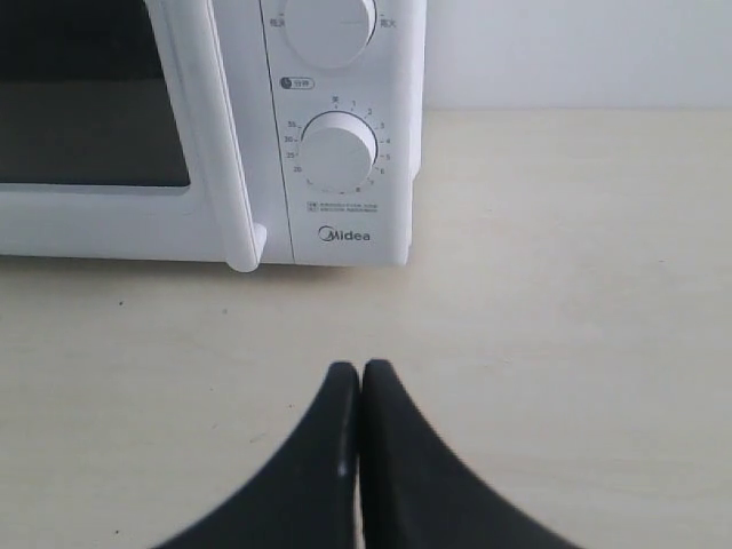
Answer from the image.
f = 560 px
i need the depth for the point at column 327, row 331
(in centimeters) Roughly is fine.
About 37cm.
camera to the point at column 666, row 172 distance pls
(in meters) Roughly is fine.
About 0.52m.
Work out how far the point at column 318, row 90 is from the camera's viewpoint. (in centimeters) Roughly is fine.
About 32cm.
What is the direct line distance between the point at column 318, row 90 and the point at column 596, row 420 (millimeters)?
About 236mm.
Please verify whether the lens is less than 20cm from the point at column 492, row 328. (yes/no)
No.
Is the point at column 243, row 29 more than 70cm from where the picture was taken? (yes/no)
No.
